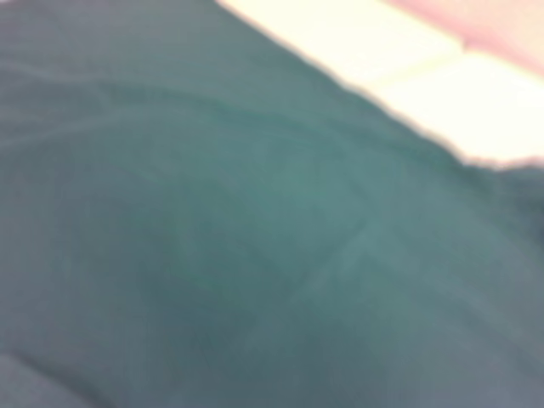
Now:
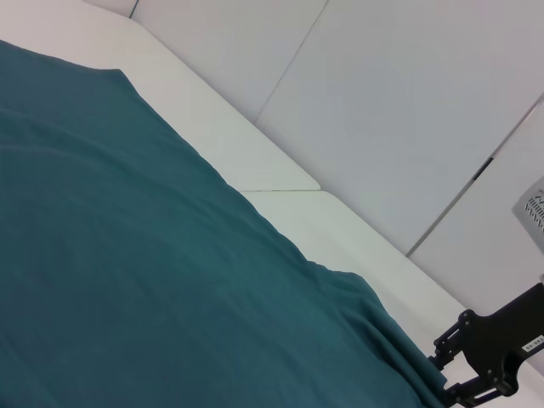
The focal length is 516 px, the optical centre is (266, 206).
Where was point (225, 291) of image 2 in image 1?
[366, 238]
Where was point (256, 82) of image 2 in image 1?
out of view
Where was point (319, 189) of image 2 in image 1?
[463, 49]
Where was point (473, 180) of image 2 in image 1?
out of view
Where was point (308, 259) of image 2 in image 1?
[468, 159]
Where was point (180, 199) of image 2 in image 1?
[289, 126]
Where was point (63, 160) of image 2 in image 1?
[144, 119]
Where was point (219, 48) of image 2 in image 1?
out of view
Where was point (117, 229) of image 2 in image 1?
[219, 192]
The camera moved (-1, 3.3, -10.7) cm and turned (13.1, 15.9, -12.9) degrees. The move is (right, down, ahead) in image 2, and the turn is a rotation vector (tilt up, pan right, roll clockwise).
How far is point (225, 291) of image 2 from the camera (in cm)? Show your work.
In image 1: (366, 238)
Lens distortion: small
With the camera's turn undone = (366, 238) rotated by (-13.1, -15.9, 12.9) degrees = (200, 365)
Disparity in y = 365 - 291 = 74 px
Pixels from centre = 365 - 206 = 159 px
Depth = (focal length * move down - pixels from centre * move ahead) / disparity = (516 * 3.3 - 159 * (-10.7)) / 74 = (1702.8 - (-1701.3)) / 74 = 3404.1 / 74 = 46.0 cm
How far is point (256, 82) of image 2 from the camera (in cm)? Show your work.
In image 1: out of view, so can't triangulate
Estimated depth ~ 98.1 cm
